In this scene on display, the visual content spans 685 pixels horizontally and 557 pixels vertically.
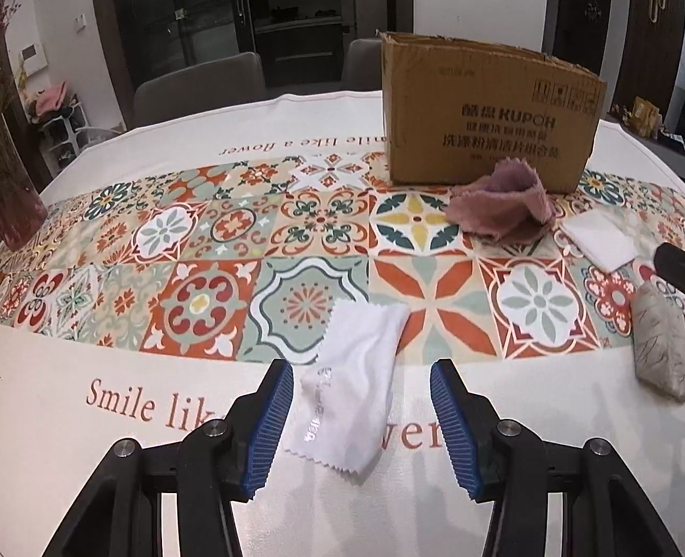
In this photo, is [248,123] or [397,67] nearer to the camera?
[397,67]

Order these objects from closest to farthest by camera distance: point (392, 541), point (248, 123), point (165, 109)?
1. point (392, 541)
2. point (248, 123)
3. point (165, 109)

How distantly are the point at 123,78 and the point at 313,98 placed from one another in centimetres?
150.9

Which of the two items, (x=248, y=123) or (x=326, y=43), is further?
(x=326, y=43)

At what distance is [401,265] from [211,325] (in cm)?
15.5

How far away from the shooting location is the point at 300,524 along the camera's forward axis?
0.452ft

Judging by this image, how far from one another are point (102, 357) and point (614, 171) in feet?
2.262

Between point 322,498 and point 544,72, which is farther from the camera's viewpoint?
point 544,72

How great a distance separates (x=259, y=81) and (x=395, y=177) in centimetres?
49.7

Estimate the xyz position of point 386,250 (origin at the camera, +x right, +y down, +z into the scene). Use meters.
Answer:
(0.036, -0.023, 0.268)

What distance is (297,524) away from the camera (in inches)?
5.42

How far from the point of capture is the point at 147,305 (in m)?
0.250

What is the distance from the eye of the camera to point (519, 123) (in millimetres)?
255

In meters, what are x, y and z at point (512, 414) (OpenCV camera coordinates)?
(0.103, 0.083, 0.166)

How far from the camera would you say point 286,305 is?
238 mm

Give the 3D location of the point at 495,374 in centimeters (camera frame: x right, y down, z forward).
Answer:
(9.8, 6.1, 18.6)

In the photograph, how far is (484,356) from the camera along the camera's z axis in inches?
7.70

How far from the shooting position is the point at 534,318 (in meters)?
0.210

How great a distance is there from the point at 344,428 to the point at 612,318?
230mm

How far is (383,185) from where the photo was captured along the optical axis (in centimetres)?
33.5

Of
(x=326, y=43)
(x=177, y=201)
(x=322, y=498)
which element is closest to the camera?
(x=322, y=498)

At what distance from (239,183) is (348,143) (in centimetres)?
15.5

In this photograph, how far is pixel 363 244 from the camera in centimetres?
27.5
